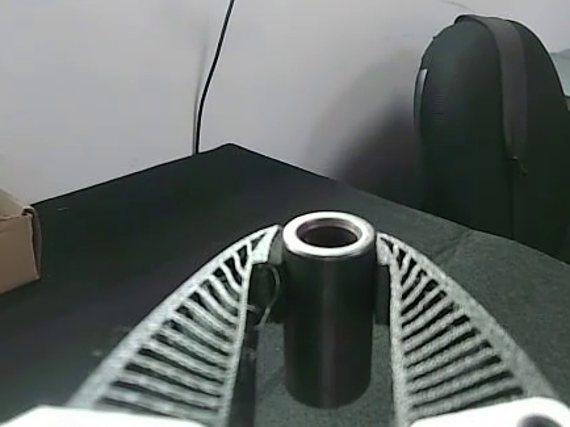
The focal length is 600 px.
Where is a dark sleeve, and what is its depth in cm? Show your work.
Position in the image: (330, 329)
Endpoints: (319, 407), (332, 212)
Span in the image = √((332 − 319)² + (407 − 212)²) = 195 px
Actual span ≈ 4.2 cm
Depth = focal length × actual span ÷ span in the image = 600 × 4.2 ÷ 195 = 12.9 cm
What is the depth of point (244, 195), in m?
0.531
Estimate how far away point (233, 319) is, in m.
0.100
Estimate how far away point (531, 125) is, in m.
0.677
